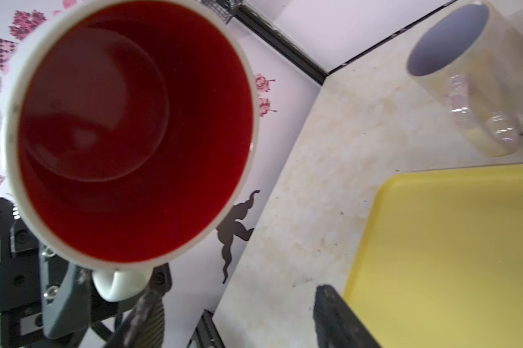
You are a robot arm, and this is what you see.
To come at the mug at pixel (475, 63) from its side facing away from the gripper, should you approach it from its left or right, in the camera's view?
right

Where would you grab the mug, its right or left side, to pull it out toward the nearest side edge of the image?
right

